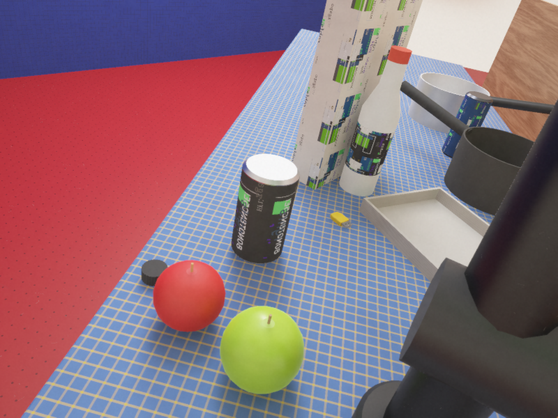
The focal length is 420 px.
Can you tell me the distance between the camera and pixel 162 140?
2105 millimetres

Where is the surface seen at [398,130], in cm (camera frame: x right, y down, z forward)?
(27.7, -18.2, 97.6)

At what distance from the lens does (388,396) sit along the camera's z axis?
14.17 inches

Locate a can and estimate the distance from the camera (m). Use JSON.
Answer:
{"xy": [264, 207], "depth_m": 0.467}

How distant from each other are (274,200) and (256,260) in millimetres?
89

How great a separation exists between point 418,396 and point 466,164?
1.757 feet

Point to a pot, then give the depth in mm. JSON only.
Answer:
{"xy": [471, 164], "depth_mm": 719}

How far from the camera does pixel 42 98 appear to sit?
225.0 centimetres

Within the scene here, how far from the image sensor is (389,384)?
0.37 meters

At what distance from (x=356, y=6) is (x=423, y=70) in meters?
1.07

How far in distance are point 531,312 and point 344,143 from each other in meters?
0.49

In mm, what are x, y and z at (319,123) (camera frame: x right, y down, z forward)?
(61, -129, 637)

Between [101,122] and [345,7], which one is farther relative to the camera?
[101,122]

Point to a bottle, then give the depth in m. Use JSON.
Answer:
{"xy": [375, 127], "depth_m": 0.631}

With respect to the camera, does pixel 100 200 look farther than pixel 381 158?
Yes

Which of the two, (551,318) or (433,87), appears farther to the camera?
(433,87)

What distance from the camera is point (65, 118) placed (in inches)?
83.08

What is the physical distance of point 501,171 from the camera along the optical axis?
685mm

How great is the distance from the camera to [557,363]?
226 millimetres

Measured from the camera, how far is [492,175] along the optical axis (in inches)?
27.38
